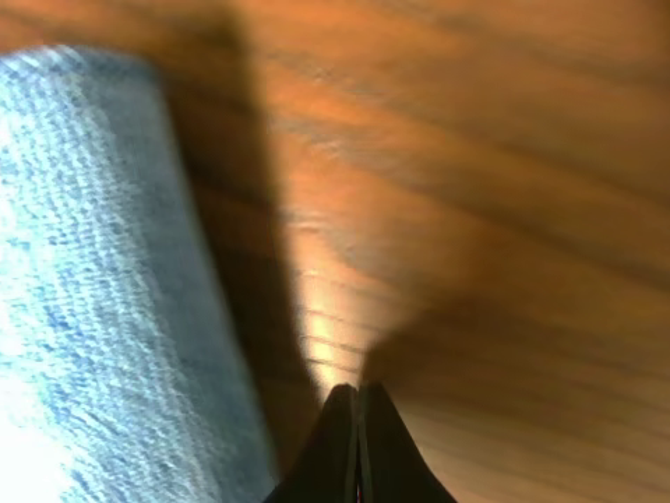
Say the depth of point [138, 452]. [centimetres] -> Somewhere near 8.8 centimetres.
Is point [394, 42] less than 15 centimetres from the camera? Yes or no? -> Yes
If I drew a straight line from point [430, 461] to point [138, 452], how long would it be (centimetres)? -> Best guess: 6.2 centimetres.
Tell me the distance from the viewpoint to point [377, 295]. [centimetres] -> Somewhere near 9.9 centimetres.
